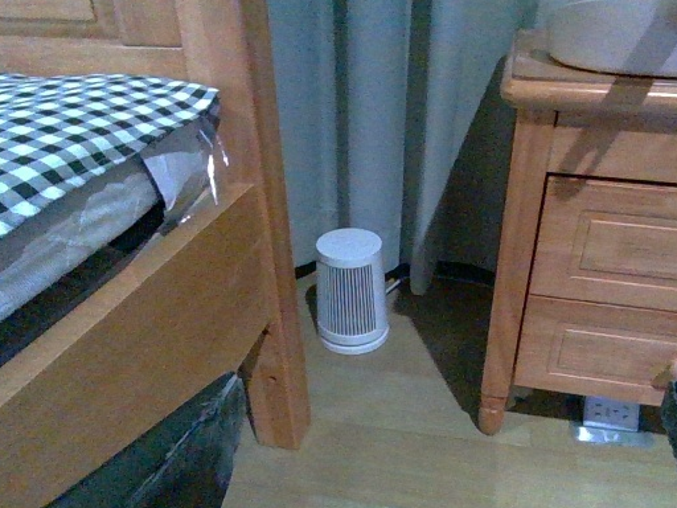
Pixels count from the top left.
Are my finger tips less than 20 centimeters off from the checked pillow at [61, 119]?
[A] Yes
[B] No
B
